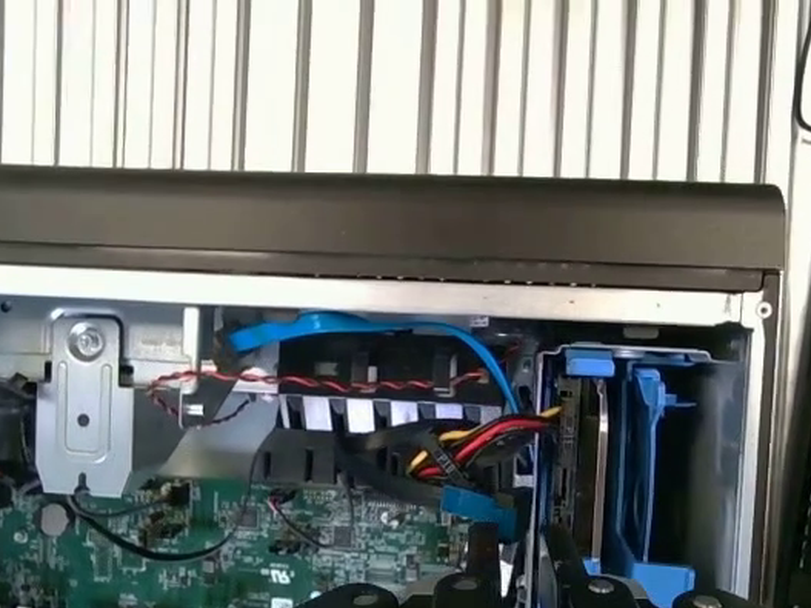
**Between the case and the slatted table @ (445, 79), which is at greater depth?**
the slatted table

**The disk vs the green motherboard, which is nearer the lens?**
the disk

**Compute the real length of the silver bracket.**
0.083 metres

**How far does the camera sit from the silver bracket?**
0.287 metres

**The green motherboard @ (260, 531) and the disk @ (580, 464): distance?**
0.234 metres

